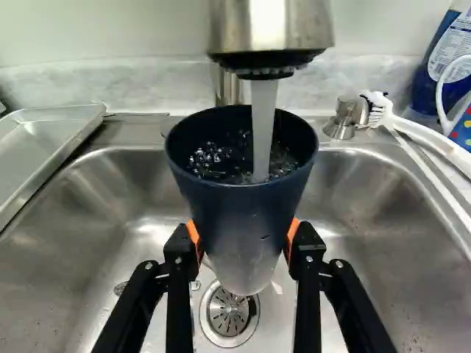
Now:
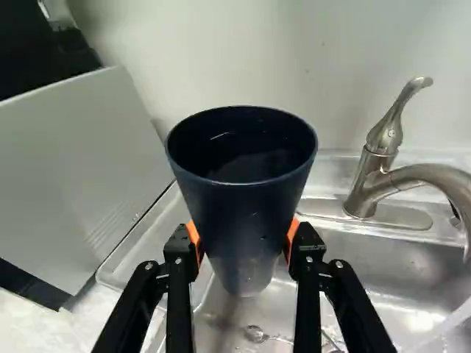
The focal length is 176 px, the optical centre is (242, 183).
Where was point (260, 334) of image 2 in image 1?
hidden
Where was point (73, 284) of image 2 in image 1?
out of view
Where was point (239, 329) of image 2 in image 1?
[110, 287]
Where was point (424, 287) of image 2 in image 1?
[306, 205]
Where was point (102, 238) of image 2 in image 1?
out of view
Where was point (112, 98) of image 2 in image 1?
out of view
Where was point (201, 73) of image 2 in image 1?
out of view
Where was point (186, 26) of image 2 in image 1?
out of view
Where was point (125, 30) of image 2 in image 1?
out of view
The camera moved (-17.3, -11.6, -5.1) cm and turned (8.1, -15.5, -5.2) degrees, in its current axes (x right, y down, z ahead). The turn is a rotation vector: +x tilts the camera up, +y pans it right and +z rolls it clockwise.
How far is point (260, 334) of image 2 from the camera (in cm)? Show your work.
Match in image 1: hidden, so can't triangulate
Depth ≈ 40.8 cm
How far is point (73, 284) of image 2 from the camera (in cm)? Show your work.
Match in image 1: out of view, so can't triangulate
Depth ≈ 29.8 cm
